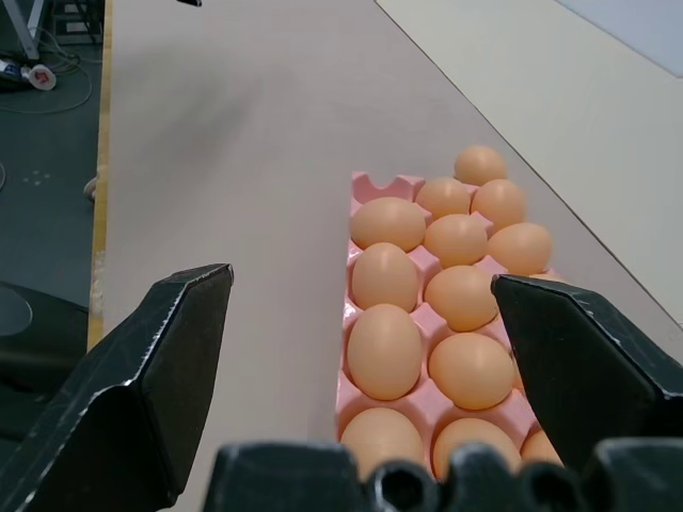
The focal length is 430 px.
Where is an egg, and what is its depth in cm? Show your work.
Location: (385, 274)
Endpoints: (352, 275), (417, 278)
Span in the image = √((417 - 352)² + (278 - 275)²) = 65 px
Actual span ≈ 3.7 cm
Distance = focal length × actual span / span in the image = 430 × 3.7 / 65 = 24.5 cm
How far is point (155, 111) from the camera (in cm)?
39.7
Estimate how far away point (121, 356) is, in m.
0.060
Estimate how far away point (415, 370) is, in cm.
20.7
